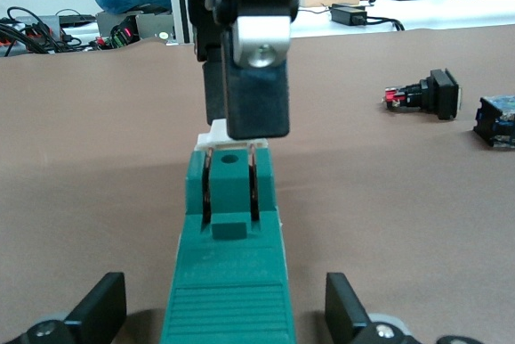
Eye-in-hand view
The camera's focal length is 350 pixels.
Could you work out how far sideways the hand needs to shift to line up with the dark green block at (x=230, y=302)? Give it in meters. 0.005 right
